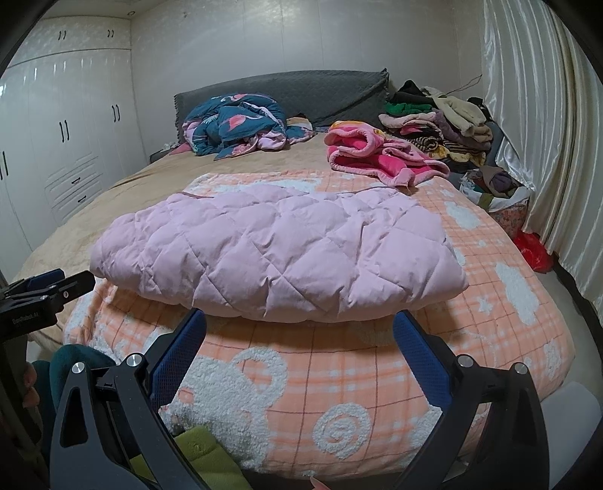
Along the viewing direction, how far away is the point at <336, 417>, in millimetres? 202
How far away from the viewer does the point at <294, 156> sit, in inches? 42.6
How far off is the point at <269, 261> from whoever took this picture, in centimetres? 26.3
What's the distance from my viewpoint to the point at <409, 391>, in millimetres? 208
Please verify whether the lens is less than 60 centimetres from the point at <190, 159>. no
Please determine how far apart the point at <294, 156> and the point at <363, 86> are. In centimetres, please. 137.0
